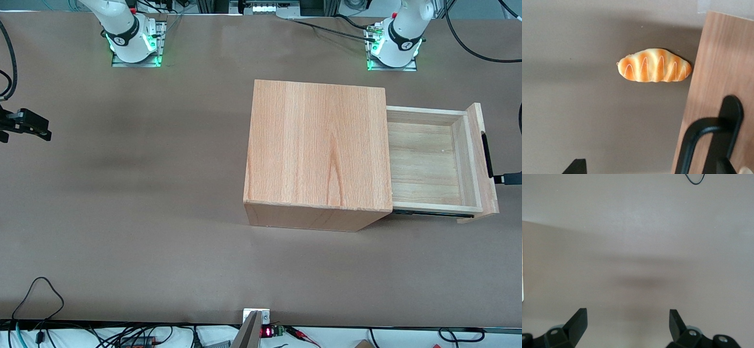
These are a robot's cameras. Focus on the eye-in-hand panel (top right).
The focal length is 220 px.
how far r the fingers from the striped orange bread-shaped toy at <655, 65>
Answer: 0.234 m.
